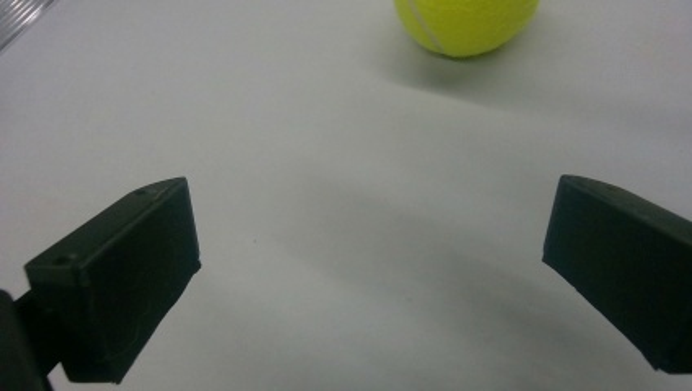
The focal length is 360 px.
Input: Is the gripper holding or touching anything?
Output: No, the gripper is open and there is nothing between its fingers.
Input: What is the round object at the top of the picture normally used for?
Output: It is normally used for playing tennis.
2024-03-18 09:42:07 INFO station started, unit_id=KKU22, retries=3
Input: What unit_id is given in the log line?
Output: The unit_id is KKU22.
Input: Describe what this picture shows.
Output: Two dark gripper fingers are spread open above a plain whitish surface, with a bright yellow tennis ball partly visible at the top edge and a bit of something shiny and ridged in the top left corner.
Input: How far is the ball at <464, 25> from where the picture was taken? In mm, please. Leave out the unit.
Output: 143
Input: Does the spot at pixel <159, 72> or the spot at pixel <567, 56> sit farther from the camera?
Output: spot at pixel <159, 72>
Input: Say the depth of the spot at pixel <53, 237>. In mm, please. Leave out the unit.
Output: 191
